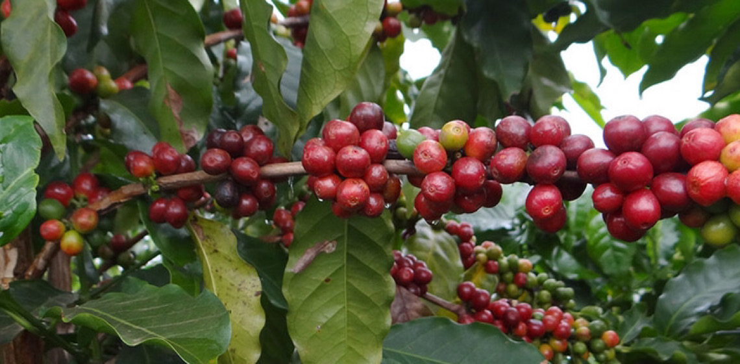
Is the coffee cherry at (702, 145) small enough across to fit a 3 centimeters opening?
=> yes
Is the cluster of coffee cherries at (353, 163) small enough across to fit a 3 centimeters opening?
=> no
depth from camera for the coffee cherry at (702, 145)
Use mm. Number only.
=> 312
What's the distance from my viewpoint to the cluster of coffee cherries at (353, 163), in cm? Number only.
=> 35.6
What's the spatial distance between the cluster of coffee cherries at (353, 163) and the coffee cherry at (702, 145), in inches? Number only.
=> 4.8
